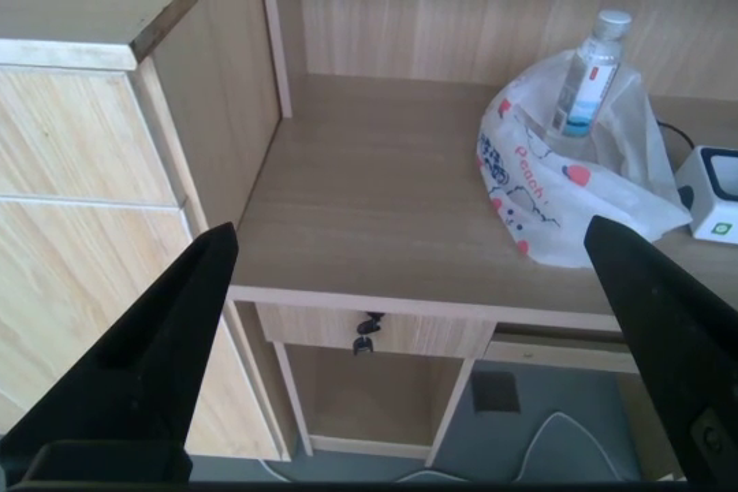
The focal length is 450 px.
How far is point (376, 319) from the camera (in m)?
0.507
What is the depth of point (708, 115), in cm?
70.1
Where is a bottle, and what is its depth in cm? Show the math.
Pixel: (596, 60)
Opposite edges: (571, 64), (610, 81)
Size in the image = sqrt((610 - 571)^2 + (81 - 64)^2) = 43 px
True size ≈ 4.9 cm
Distance from the camera = focal length * true size / size in the image = 450 * 4.9 / 43 = 51.3 cm
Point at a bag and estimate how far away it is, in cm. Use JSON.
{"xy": [551, 190], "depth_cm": 47.8}
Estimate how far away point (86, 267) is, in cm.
47.3
